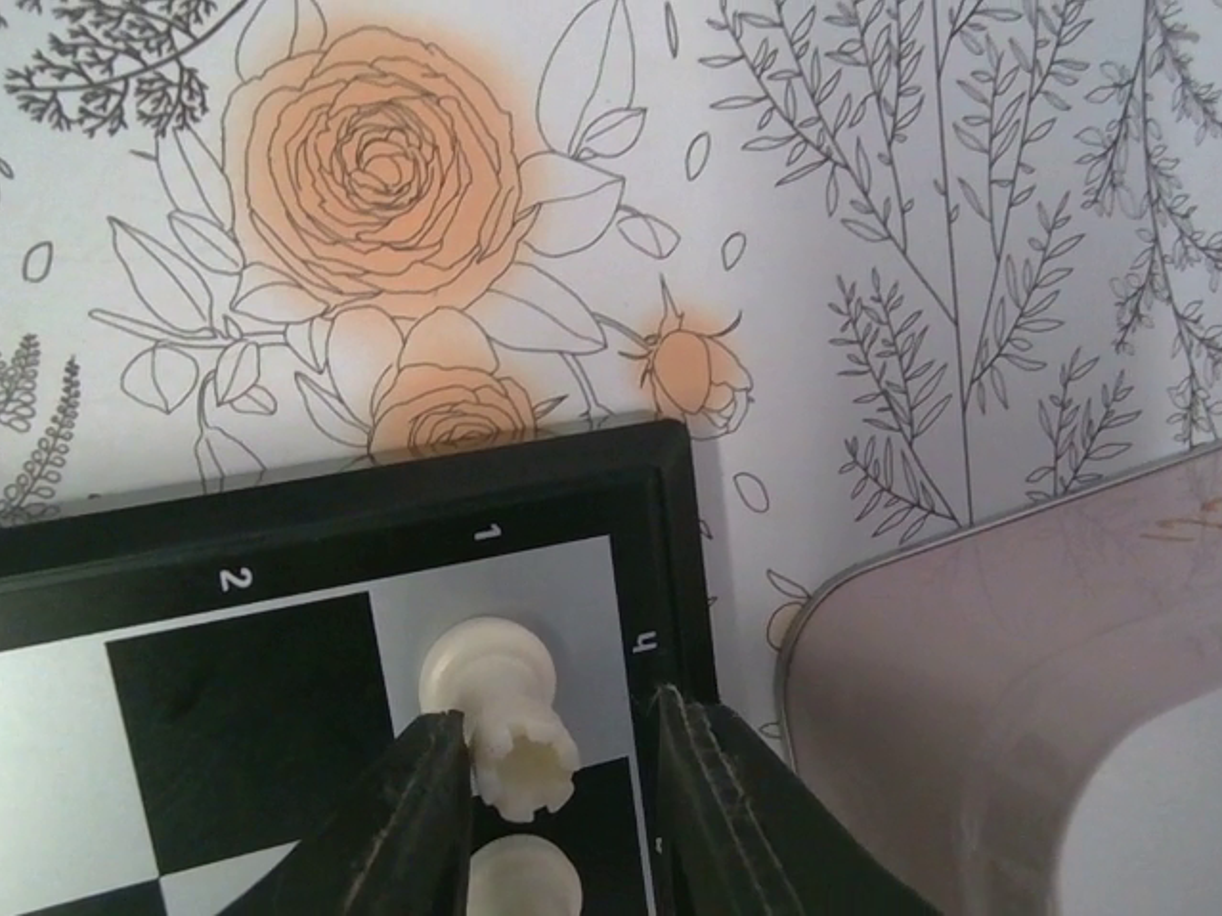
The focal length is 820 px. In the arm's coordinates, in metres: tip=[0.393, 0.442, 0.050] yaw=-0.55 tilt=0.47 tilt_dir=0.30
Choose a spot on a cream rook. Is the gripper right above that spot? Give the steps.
Cream rook: pixel (501, 702)
Where the gripper would land: (582, 756)
Offset right in the picture ~ -0.008 m
Offset up in the picture ~ 0.005 m
Picture right, in the arm's axes = (cos(yaw), sin(yaw)) = (cos(-0.55), sin(-0.55)) = (0.853, -0.523)
Picture up, in the arm's axes = (-sin(yaw), cos(yaw)) = (0.523, 0.853)
Move = offset right * picture right + offset up * picture up = -0.008 * (0.853, -0.523) + 0.005 * (0.523, 0.853) = (-0.004, 0.008) m
Goal = tip + move = (0.393, 0.442) + (-0.004, 0.008) = (0.389, 0.450) m
Distance to move = sqrt((-0.004)**2 + 0.008**2) = 0.009 m
Lined up (within 0.02 m)? 0.009 < 0.02, so yes
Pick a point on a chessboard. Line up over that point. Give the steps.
Chessboard: pixel (230, 517)
Where the gripper would land: (582, 756)
Offset right in the picture ~ -0.039 m
Offset up in the picture ~ 0.027 m
Picture right, in the arm's axes = (cos(yaw), sin(yaw)) = (cos(-0.55), sin(-0.55)) = (0.853, -0.523)
Picture up, in the arm's axes = (-sin(yaw), cos(yaw)) = (0.523, 0.853)
Move = offset right * picture right + offset up * picture up = -0.039 * (0.853, -0.523) + 0.027 * (0.523, 0.853) = (-0.019, 0.043) m
Goal = tip + move = (0.393, 0.442) + (-0.019, 0.043) = (0.374, 0.485) m
Distance to move = sqrt((-0.019)**2 + 0.043**2) = 0.047 m
Lined up already (within 0.02 m)? 0.047 >= 0.02, so no
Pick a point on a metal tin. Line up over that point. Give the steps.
Metal tin: pixel (1071, 630)
Where the gripper would land: (582, 756)
Offset right in the picture ~ 0.066 m
Offset up in the picture ~ 0.010 m
Picture right, in the arm's axes = (cos(yaw), sin(yaw)) = (cos(-0.55), sin(-0.55)) = (0.853, -0.523)
Picture up, in the arm's axes = (-sin(yaw), cos(yaw)) = (0.523, 0.853)
Move = offset right * picture right + offset up * picture up = 0.066 * (0.853, -0.523) + 0.010 * (0.523, 0.853) = (0.062, -0.026) m
Goal = tip + move = (0.393, 0.442) + (0.062, -0.026) = (0.455, 0.416) m
Distance to move = sqrt(0.062**2 + (-0.026)**2) = 0.067 m
Lined up already (within 0.02 m)? 0.067 >= 0.02, so no
